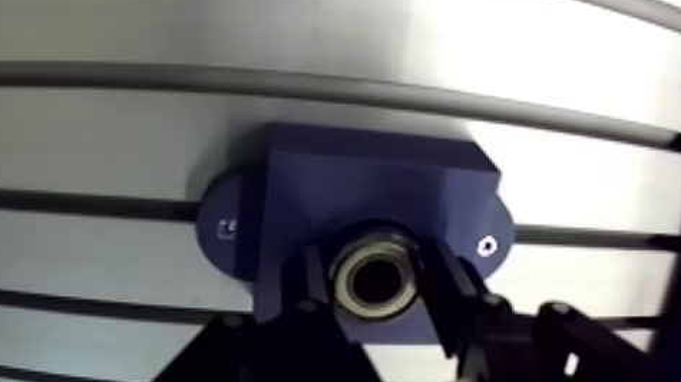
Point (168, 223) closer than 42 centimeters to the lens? Yes
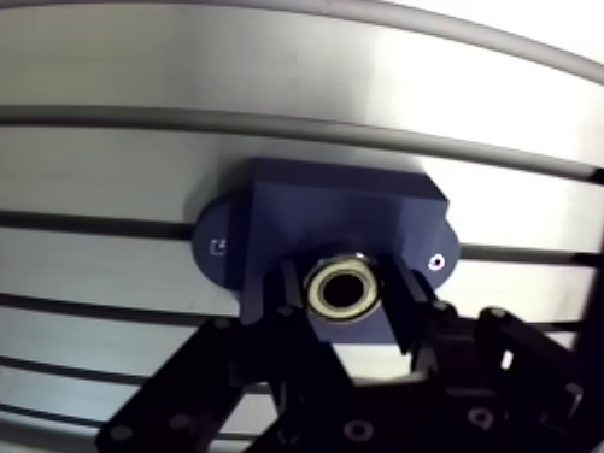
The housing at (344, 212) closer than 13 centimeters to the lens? No
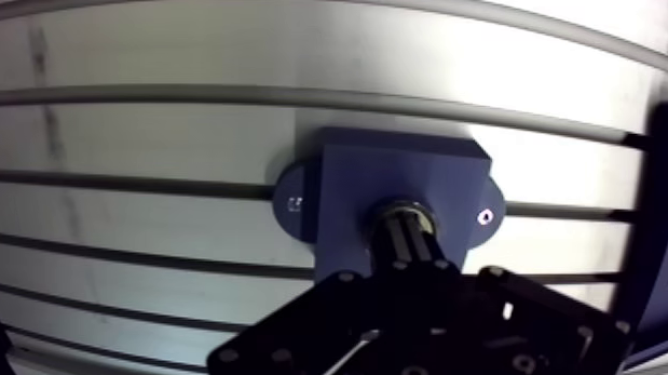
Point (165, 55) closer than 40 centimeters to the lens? Yes
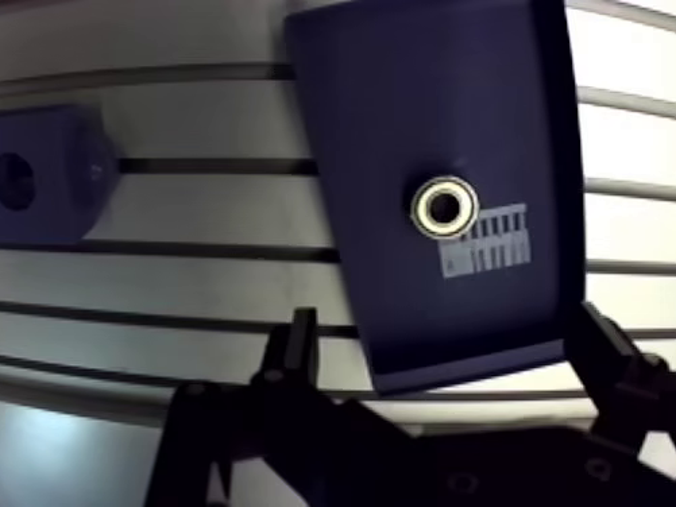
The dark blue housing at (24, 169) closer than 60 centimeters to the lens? Yes
